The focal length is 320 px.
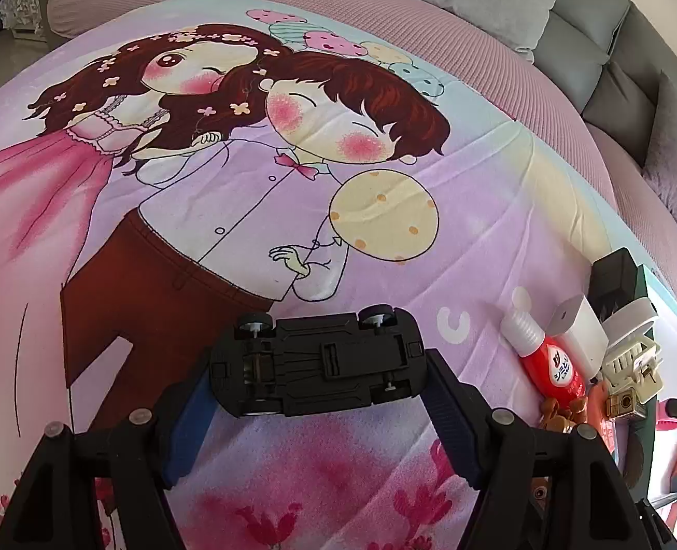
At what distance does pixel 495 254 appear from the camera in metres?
0.181

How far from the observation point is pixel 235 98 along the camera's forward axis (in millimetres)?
177

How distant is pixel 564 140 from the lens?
35.4 centimetres

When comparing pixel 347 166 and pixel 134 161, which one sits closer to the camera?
pixel 134 161

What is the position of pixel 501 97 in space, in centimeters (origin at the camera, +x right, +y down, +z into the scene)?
(22.3, -23.6, 33.8)

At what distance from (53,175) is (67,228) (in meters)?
0.044

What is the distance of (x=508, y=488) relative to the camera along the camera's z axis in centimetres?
5.1

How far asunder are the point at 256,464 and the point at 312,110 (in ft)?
0.653

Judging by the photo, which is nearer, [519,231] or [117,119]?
[117,119]

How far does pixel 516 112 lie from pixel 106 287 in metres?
0.460

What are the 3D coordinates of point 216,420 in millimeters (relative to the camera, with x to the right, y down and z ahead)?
(-44, 54, 103)

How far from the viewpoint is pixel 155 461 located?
5.9cm

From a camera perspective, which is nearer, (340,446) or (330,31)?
(340,446)

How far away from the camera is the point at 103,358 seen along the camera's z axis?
0.321 ft

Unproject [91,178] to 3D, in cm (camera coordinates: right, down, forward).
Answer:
(-13.0, -5.2, 12.6)

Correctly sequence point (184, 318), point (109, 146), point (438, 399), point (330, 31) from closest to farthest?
point (438, 399)
point (184, 318)
point (109, 146)
point (330, 31)

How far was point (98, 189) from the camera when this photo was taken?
0.408ft

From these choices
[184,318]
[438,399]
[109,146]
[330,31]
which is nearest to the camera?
[438,399]

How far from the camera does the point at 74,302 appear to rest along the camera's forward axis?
0.101m

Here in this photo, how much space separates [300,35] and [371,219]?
21.6 centimetres

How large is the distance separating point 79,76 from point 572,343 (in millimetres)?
395

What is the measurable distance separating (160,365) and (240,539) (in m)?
0.074

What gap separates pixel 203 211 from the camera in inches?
5.48
